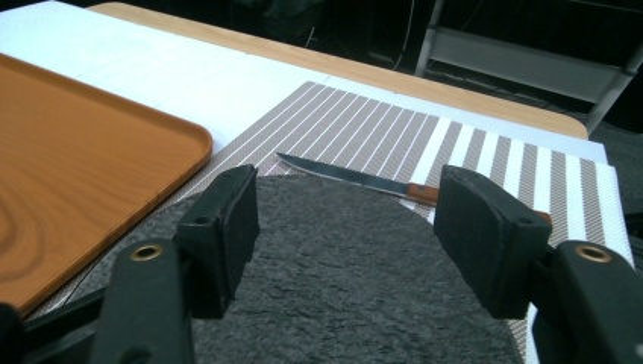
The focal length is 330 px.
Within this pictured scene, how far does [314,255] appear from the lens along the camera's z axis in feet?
0.636

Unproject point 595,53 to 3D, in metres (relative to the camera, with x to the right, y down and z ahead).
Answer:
(1.048, -0.489, 1.249)

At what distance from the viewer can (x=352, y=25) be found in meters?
1.422

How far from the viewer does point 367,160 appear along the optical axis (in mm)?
274

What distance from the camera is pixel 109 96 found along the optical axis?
30.7cm

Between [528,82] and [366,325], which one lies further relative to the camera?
[528,82]

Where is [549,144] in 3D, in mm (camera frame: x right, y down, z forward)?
(211, -34, 301)

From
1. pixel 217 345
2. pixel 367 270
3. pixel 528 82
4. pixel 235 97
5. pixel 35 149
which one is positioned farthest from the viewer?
pixel 528 82

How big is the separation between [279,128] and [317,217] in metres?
0.125

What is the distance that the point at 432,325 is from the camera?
0.534 ft

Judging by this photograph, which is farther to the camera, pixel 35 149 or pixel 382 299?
pixel 35 149

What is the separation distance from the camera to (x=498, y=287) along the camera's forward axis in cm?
7.6

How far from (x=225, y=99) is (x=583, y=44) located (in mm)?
1498

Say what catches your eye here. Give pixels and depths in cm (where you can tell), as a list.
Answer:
- plate (341, 266): 18.9 cm
- knife (357, 178)

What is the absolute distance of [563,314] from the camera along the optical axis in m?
0.062

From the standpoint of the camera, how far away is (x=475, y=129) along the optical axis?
0.314 m

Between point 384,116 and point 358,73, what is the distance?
136 mm

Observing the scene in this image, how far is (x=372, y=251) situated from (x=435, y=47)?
58.91 inches
